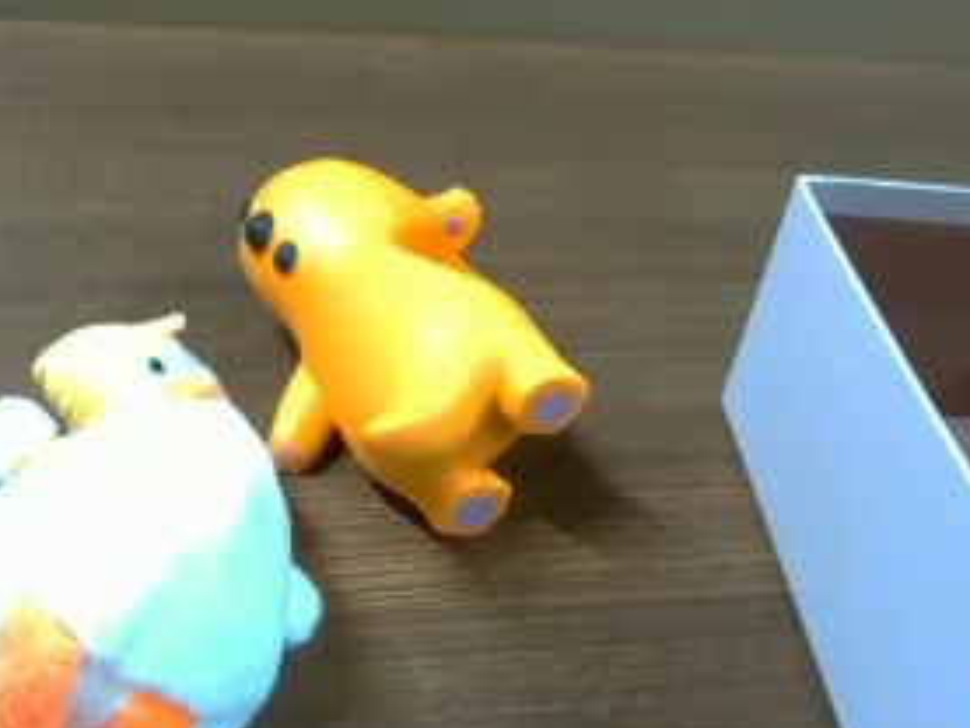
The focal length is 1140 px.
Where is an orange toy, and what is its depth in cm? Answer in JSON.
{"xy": [428, 376], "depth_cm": 30.6}
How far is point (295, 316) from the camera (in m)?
0.351
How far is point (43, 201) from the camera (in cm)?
45.2
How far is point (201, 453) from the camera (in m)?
0.250
